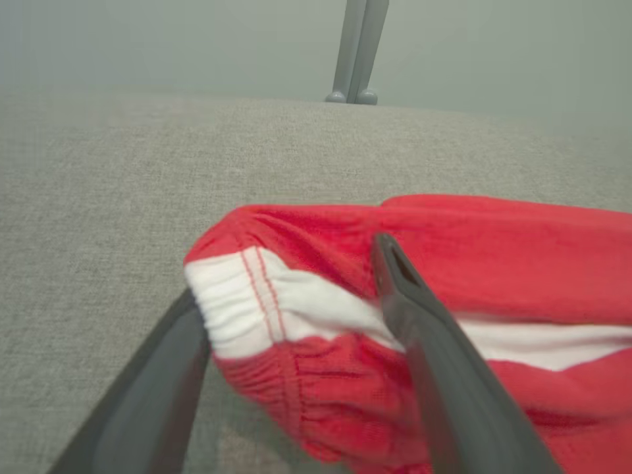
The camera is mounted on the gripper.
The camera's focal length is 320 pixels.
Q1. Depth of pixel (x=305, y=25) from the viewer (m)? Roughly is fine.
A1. 0.50

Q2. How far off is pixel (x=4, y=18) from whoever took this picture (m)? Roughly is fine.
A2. 0.42

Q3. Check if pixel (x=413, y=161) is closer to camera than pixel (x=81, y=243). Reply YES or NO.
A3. NO

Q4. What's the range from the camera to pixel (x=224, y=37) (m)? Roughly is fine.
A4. 0.49

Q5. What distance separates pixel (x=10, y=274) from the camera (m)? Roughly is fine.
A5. 0.13

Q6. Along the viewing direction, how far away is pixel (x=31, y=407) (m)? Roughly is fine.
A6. 0.10

